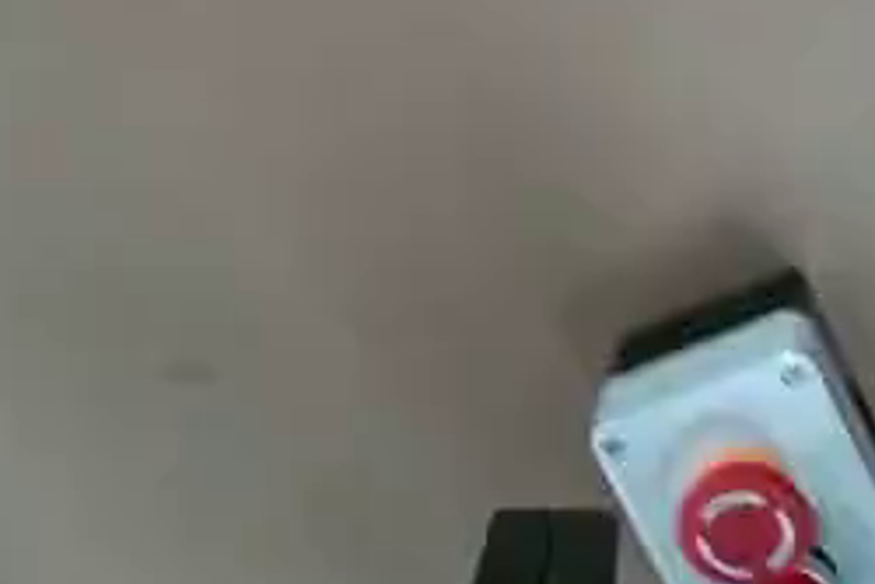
Input: Depth reading at the large red button near [747, 526] (m)? Return JSON.
Output: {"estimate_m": 0.385}
Input: I'm about to grab the large red button near [747, 526]. How wide is it (m)? Return JSON.
Output: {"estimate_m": 0.037}
